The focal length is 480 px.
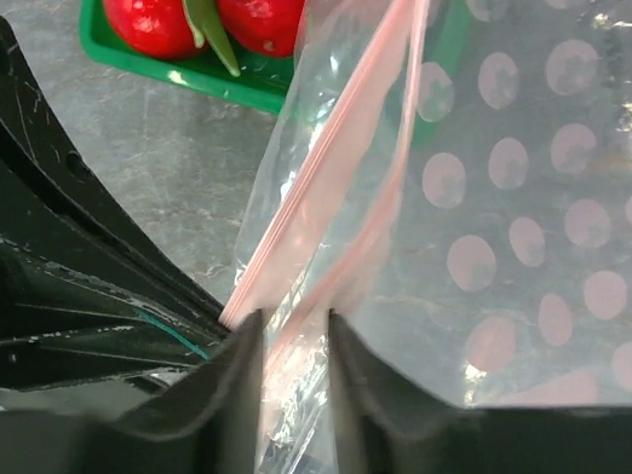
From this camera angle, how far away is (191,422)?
0.07 meters

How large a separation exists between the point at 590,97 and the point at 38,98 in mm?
277

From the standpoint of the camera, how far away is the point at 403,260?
0.33 metres

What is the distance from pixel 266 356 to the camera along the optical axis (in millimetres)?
153

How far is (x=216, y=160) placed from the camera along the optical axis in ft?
1.20

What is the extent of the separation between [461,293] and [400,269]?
43mm

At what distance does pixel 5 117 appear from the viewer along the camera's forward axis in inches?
4.53

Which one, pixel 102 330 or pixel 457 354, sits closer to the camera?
pixel 102 330

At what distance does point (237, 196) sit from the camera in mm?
364

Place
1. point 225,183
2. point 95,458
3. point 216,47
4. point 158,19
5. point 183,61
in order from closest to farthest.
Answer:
1. point 95,458
2. point 216,47
3. point 158,19
4. point 183,61
5. point 225,183

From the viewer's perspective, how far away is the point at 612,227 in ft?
0.92

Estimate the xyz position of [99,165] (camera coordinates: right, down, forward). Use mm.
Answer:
(-189, -63, 411)

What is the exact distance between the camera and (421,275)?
0.32m

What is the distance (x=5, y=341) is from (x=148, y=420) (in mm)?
93

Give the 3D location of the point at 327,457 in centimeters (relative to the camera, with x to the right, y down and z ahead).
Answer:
(0.9, 17.6, 36.9)

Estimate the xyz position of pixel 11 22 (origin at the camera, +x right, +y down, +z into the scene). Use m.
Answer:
(-0.274, -0.193, 0.422)

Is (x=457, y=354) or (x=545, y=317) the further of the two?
(x=457, y=354)

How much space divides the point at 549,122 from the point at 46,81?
40.7cm

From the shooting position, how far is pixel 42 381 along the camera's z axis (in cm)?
14.6

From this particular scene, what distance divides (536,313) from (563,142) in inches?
4.15

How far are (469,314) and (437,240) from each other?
2.13 inches

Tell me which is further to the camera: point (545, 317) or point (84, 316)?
point (545, 317)

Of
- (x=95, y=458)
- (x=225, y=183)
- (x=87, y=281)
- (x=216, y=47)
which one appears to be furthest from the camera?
(x=225, y=183)
